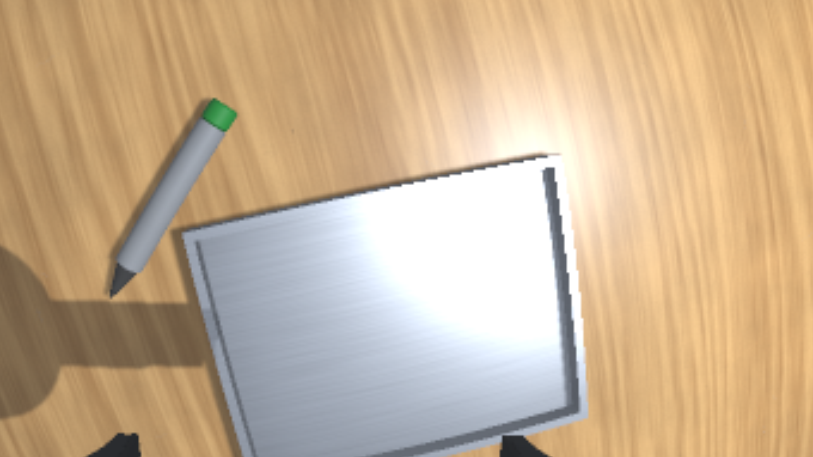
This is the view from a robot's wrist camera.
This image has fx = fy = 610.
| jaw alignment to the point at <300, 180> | Left: 8 millimetres, then up: 43 millimetres. |
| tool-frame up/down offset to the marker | Up: 40 millimetres. |
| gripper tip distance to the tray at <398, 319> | 136 millimetres. |
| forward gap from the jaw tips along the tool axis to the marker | 121 millimetres. |
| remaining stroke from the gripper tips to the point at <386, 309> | 131 millimetres. |
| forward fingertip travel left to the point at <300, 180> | 135 millimetres. |
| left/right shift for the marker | Left: 58 millimetres. |
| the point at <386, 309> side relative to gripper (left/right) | Right. |
